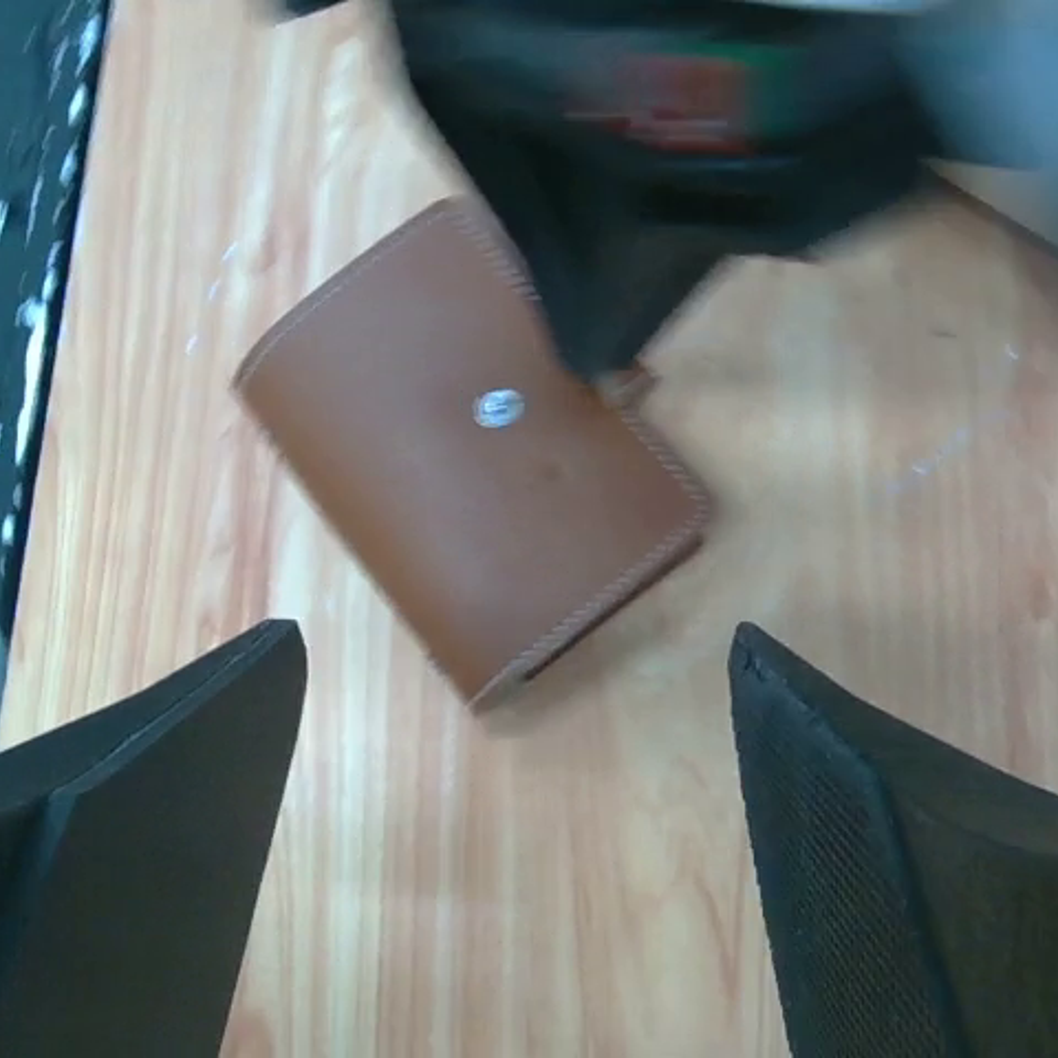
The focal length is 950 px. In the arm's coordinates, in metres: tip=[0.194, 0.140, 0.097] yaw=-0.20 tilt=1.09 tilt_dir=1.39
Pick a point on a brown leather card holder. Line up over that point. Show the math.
Brown leather card holder: at (508, 501)
Spot straight below the gripper: (528, 674)
Error right in the image ≈ -0.005 m
Error up in the image ≈ 0.040 m
Image right, in the arm's axes = (cos(yaw), sin(yaw)) = (cos(-0.20), sin(-0.20)) = (0.980, -0.199)
Image up, in the arm's axes = (-sin(yaw), cos(yaw)) = (0.199, 0.980)
Move = error right × image right + error up × image up = -0.005 × (0.980, -0.199) + 0.040 × (0.199, 0.980) = (0.003, 0.040) m
Goal = tip + move = (0.194, 0.140) + (0.003, 0.040) = (0.197, 0.180) m
Length of the move = √(0.003² + 0.040²) = 0.040 m
Lined up before the move (within 0.02 m)? 0.040 ≥ 0.02, so no
